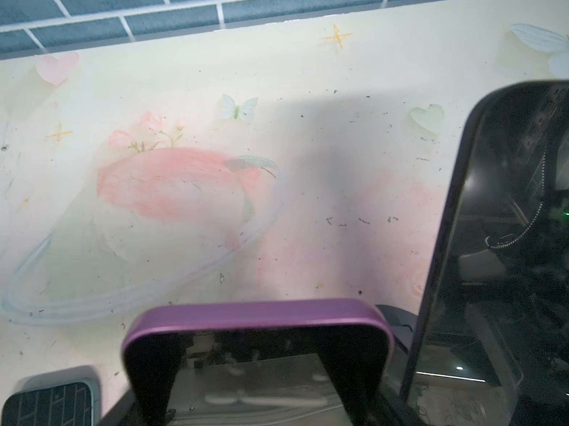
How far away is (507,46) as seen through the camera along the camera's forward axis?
1.021ft

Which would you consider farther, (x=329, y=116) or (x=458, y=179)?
(x=329, y=116)

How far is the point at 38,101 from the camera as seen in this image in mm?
264

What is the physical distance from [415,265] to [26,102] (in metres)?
0.447

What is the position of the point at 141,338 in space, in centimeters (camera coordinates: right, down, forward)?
(-3.4, 2.8, 5.3)

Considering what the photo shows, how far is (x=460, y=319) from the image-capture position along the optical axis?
9.5 cm

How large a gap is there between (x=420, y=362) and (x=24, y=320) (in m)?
0.296

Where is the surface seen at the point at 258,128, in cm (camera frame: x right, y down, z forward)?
(-2.9, -8.1, 26.2)

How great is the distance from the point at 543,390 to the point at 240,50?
0.348m

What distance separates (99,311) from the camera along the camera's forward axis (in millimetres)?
189

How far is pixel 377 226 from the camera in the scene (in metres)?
0.229

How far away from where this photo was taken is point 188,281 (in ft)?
0.666

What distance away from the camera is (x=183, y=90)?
27.6 centimetres

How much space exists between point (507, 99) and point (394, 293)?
0.158 meters

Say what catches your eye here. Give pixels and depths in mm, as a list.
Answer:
- larger dark phone (521, 239): 87 mm

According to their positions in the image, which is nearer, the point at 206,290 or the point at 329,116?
the point at 206,290

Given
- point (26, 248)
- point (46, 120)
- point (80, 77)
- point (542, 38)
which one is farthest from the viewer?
point (542, 38)

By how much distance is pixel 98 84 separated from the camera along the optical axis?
0.903 feet
